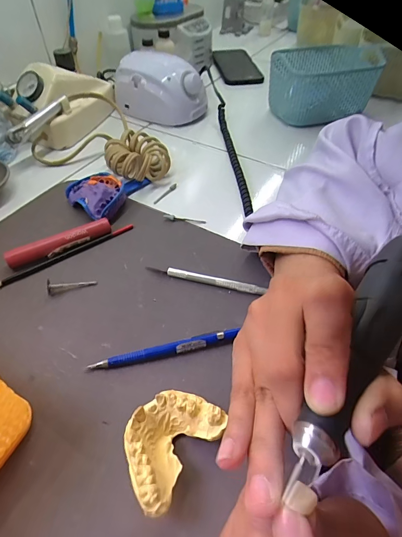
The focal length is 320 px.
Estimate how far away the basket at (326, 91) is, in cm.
54.1
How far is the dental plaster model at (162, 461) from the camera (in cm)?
21.6
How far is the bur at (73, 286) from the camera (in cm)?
30.9
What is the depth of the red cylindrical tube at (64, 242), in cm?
34.1
